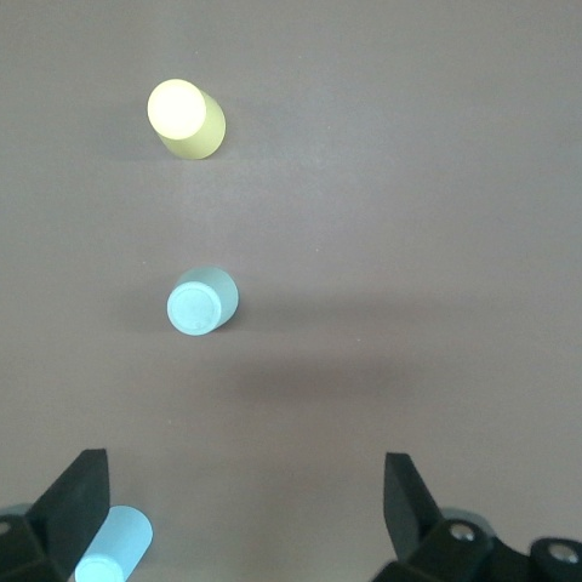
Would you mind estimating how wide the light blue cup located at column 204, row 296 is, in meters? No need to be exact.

0.07 meters

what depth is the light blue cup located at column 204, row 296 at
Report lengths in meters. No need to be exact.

0.48 meters

